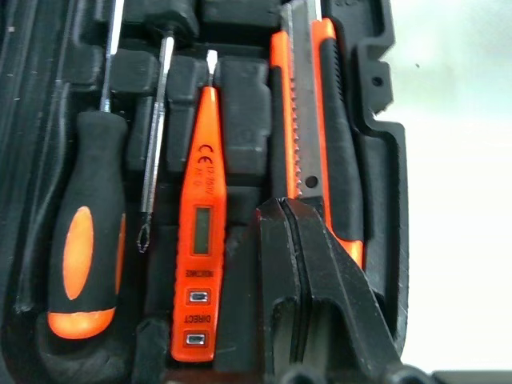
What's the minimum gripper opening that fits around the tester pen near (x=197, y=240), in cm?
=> About 1.7cm.
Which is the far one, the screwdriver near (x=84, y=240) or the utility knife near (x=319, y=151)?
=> The utility knife.
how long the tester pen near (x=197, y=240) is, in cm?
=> About 12.7cm.
